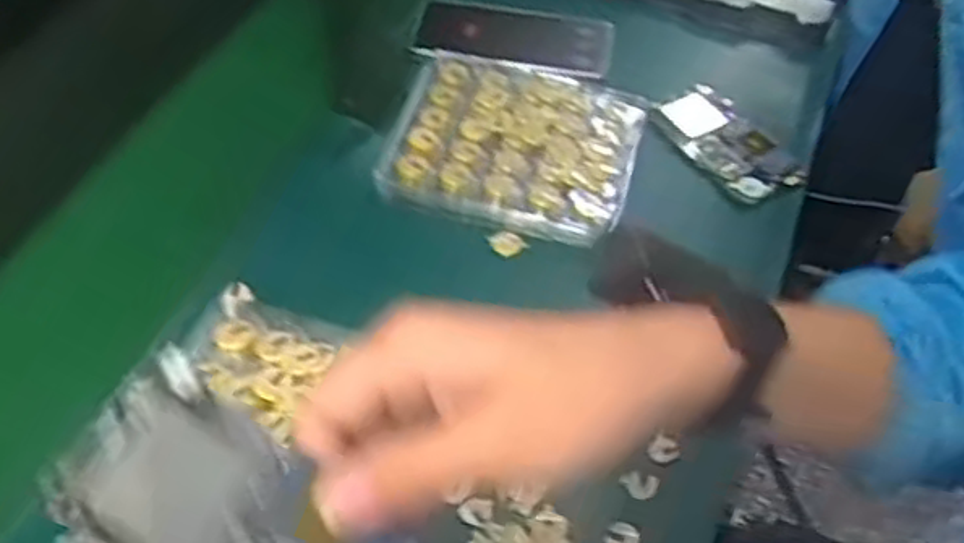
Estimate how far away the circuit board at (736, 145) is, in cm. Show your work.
Opposite edges: (673, 98), (781, 192)
Real span: about 10.9 cm
Span in the image = sqrt((781 - 673)^2 + (192 - 98)^2) = 143 px
Focal length: about 960 px
Depth = focal length * real span / span in the image = 960 * 10.9 / 143 = 73.2 cm
